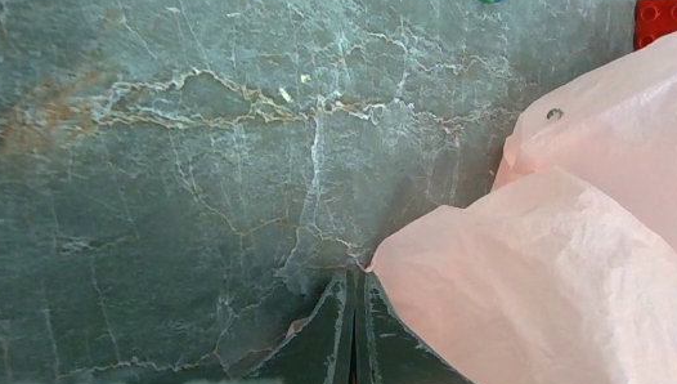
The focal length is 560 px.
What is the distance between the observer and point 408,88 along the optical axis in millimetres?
164

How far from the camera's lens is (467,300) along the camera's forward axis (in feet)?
0.482

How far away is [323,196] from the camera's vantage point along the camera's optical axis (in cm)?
14.3

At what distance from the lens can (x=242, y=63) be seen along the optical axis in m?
0.119

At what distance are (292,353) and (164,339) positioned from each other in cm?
3.5

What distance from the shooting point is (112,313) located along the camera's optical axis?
0.104 m

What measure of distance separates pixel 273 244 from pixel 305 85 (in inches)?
1.50

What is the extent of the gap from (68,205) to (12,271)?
0.044 ft

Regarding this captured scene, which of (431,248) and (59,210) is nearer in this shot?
(59,210)

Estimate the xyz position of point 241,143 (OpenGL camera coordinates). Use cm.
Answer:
(-2.1, 1.0, -12.1)

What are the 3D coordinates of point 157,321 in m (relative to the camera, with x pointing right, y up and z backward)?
(-0.036, -0.026, -0.111)

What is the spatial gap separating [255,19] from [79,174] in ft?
0.160

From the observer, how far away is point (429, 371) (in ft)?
0.265

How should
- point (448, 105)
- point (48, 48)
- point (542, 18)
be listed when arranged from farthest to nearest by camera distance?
point (542, 18)
point (448, 105)
point (48, 48)

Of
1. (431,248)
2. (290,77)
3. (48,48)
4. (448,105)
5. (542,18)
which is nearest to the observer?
(48,48)

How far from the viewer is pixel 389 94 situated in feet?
0.518

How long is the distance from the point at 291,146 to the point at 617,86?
0.439 ft

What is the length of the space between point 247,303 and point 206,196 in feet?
0.092

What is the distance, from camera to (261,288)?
0.131 metres

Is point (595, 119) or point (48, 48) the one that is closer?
point (48, 48)

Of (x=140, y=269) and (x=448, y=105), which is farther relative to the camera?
(x=448, y=105)

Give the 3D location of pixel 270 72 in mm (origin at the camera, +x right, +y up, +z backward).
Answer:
(-15, 26, -125)

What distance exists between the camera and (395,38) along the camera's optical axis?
0.514 ft
